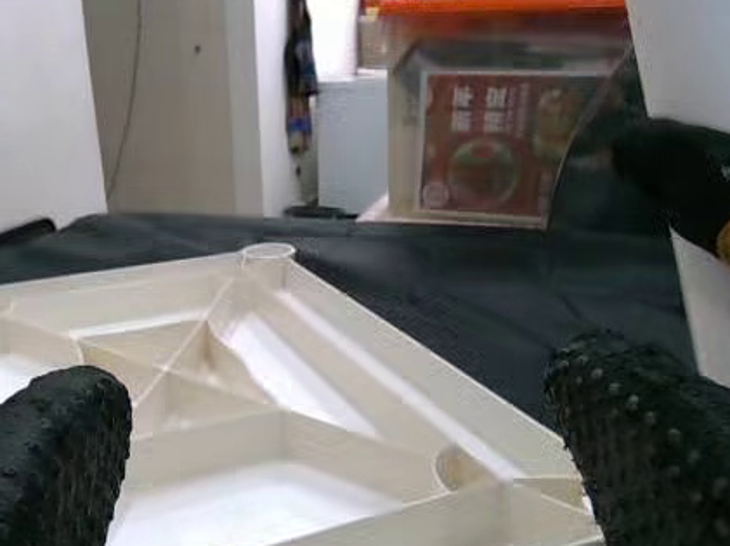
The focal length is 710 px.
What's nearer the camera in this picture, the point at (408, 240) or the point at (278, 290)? the point at (278, 290)
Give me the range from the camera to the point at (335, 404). around 0.428 m
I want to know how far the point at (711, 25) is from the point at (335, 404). around 0.279 m
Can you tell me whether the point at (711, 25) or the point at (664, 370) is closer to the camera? the point at (664, 370)
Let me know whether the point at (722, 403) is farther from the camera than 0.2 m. no
